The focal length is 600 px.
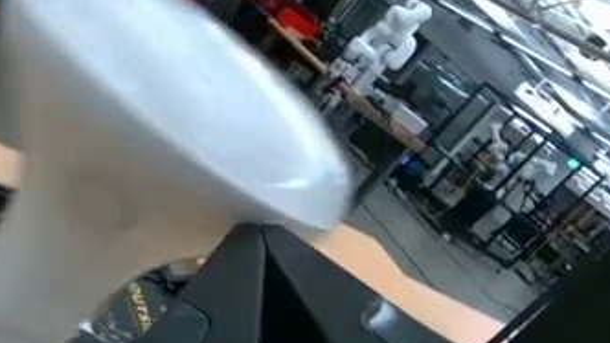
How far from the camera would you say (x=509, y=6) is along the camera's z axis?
5513mm

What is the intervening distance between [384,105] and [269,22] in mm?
950

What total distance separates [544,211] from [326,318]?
6246 mm

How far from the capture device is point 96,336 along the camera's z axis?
0.489m

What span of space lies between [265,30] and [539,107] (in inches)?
120.16

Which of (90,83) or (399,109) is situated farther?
(399,109)

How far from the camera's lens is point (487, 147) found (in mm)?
5895

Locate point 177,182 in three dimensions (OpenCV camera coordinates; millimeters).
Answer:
(-25, 2, 115)

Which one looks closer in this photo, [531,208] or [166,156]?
[166,156]

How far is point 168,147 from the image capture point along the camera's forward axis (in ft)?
0.360

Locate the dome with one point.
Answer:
(197, 222)

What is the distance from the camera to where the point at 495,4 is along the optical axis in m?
5.518

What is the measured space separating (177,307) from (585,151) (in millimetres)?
6258

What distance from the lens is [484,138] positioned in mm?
5879

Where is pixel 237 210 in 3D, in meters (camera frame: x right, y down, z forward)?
(-0.013, 0.007, 0.115)

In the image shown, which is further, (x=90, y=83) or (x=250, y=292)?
(x=90, y=83)

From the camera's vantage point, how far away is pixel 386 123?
3604 millimetres

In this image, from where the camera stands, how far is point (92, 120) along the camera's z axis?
0.111 meters
